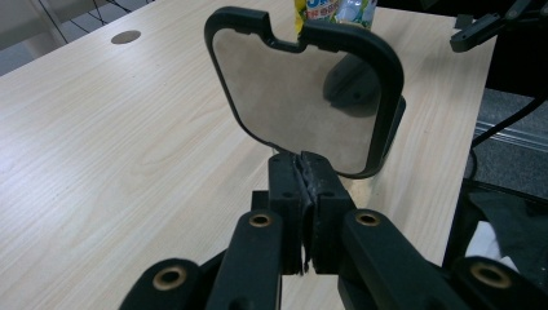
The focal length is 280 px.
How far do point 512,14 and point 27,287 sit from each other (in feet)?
1.457

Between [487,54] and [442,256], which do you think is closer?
[442,256]

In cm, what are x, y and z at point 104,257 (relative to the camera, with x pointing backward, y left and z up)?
(-21.0, 12.9, -7.7)

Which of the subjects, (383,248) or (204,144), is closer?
(383,248)

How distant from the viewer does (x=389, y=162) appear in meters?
0.248

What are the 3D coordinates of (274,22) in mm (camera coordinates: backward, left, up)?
(-452, -1, 215)

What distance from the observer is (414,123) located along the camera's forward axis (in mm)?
277

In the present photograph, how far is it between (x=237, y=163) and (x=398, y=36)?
0.993 ft

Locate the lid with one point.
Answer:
(304, 97)

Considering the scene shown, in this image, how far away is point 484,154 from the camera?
0.905m

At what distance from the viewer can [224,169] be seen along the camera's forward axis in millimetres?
258

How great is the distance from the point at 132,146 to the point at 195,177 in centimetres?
8.6

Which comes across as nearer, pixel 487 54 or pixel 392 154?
pixel 392 154

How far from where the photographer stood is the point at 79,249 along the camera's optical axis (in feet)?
0.707

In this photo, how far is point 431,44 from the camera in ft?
1.220

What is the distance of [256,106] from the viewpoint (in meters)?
0.129

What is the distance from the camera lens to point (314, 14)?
0.978ft

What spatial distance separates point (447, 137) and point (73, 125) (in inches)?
15.57
